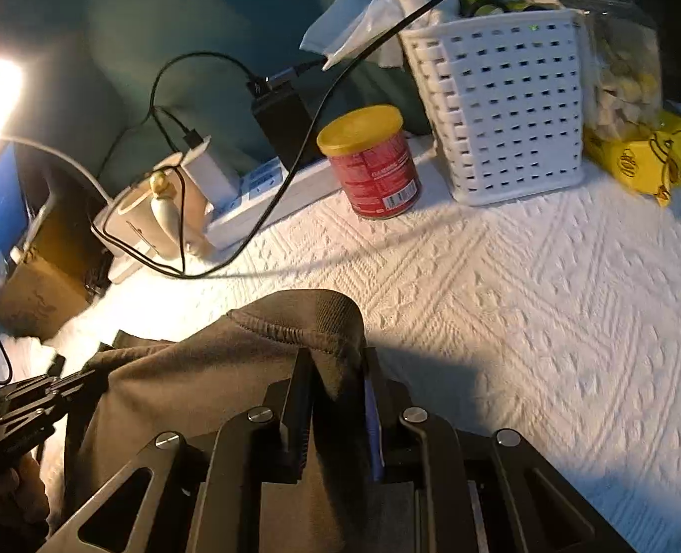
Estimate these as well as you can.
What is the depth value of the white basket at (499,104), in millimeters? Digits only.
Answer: 124
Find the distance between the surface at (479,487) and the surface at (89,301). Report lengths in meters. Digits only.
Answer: 0.47
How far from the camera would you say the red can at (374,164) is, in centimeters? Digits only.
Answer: 17
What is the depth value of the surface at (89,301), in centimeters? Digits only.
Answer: 33
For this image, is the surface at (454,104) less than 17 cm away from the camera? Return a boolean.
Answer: True
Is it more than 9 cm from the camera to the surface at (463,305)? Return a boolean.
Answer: True
